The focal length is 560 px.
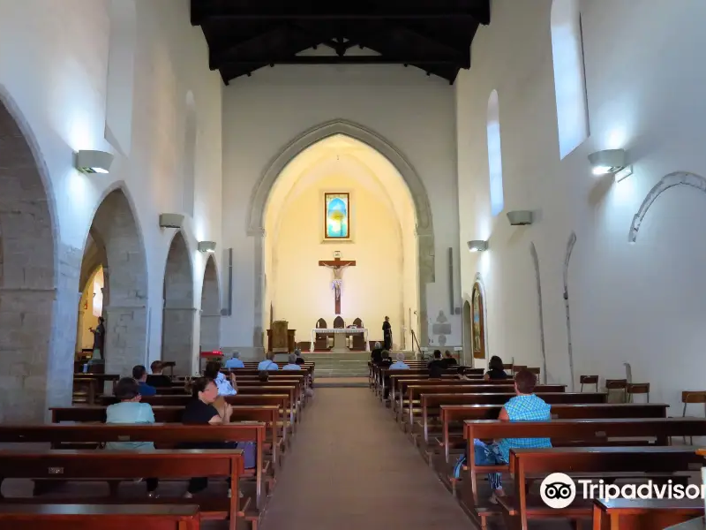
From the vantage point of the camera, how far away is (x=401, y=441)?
19.7ft

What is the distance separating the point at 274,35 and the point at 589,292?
1086 cm

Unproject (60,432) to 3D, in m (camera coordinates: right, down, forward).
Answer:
(-1.74, 0.99, 3.28)

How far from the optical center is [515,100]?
9.94 meters

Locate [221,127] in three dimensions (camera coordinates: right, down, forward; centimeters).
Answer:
(-354, -368, 1491)

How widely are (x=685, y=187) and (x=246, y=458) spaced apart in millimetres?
4339

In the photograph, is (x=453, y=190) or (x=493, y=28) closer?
(x=493, y=28)

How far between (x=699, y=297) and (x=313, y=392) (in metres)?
7.82

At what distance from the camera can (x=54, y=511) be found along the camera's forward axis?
1568 mm

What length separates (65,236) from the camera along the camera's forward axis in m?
5.94

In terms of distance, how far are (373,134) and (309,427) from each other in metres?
10.1

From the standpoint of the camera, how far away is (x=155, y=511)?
1.60 m

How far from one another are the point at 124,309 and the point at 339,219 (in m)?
13.5

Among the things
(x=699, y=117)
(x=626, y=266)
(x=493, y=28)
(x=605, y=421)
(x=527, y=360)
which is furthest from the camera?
(x=493, y=28)

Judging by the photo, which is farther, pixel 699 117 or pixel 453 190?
pixel 453 190

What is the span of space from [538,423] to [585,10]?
6.15 m

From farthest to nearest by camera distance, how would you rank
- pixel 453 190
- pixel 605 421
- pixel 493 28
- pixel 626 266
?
pixel 453 190 > pixel 493 28 > pixel 626 266 > pixel 605 421

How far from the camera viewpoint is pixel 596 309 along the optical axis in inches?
265

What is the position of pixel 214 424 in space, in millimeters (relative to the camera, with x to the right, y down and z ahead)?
(-817, 935, 3265)

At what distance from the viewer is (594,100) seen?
6899mm

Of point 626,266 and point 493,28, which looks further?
point 493,28

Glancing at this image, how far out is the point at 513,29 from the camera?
10085 mm

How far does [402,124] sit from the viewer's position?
50.5 ft
